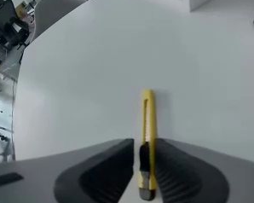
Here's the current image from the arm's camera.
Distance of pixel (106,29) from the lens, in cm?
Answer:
21.0 cm
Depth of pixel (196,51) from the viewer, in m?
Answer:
0.130 m
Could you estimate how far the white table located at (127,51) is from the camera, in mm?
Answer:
170 mm
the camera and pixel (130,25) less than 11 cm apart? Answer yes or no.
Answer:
no
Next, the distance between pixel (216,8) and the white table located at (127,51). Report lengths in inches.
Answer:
6.3 in
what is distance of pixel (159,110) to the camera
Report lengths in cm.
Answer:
12.5 cm
